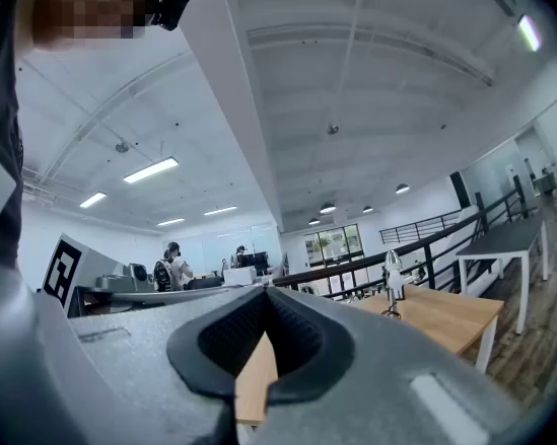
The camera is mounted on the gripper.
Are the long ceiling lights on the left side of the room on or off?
They are switched on.
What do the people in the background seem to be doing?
They seem to be working at desks in an open office.
How far away does the point at [182, 133] sit from the point where this was shot? Reply in plain English.
Around 2.38 m.
Guess how far the lamp @ [393, 281] is from the lens. Reply in plain English.
I'd say 0.44 m.
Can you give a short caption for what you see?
A wide-angle view of a bright, white-walled workspace with tables, a dark railing and people in the background.
Distance of the point at [216, 245] relative to the lamp @ [393, 281]? Reply in plain English.
6.18 m or so.
